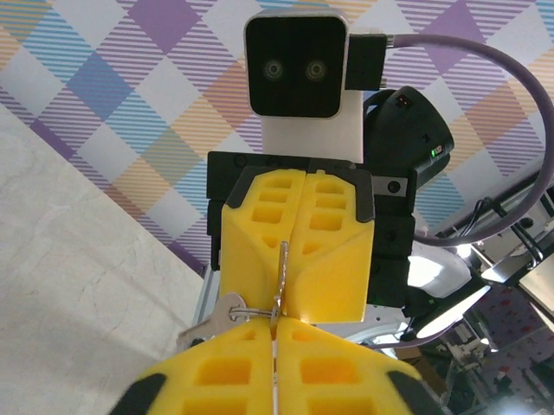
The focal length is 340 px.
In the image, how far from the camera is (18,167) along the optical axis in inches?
19.92

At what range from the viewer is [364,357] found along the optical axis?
6.8 cm

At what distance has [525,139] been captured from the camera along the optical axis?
26.33 inches

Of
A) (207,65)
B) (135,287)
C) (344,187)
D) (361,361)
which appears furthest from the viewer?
(207,65)

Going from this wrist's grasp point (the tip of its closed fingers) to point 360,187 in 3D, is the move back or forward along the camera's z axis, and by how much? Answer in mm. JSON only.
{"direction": "forward", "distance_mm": 35}

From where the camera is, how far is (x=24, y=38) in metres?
0.58

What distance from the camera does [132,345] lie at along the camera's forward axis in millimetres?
468

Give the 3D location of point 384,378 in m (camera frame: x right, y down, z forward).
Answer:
(0.020, 0.031, 0.061)

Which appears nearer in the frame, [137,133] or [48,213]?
[48,213]

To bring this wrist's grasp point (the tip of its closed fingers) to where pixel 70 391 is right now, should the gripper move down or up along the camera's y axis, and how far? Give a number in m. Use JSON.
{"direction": "down", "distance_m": 0.165}

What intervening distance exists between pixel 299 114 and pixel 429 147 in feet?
0.35

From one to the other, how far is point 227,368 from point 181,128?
628mm

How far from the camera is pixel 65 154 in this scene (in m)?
0.66

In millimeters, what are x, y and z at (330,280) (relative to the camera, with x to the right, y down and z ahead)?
(16, 20, 95)

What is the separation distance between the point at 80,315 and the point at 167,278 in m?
0.19

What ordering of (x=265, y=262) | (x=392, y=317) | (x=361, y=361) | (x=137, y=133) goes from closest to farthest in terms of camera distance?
(x=361, y=361) < (x=265, y=262) < (x=392, y=317) < (x=137, y=133)

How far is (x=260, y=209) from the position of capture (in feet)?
0.37

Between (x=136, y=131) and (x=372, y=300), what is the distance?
23.93 inches

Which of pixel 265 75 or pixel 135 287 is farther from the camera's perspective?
pixel 135 287

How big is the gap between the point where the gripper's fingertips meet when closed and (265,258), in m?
0.02

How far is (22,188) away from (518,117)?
86.5 centimetres

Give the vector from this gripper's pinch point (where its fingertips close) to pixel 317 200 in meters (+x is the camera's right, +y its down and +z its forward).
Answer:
(0.015, -0.038, 0.028)

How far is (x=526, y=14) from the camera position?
0.58 metres

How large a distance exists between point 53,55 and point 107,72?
9.5cm

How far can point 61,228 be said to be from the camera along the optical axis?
49.9cm

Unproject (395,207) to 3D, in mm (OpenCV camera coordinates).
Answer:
(60, -1, 165)

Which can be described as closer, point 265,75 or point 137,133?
point 265,75
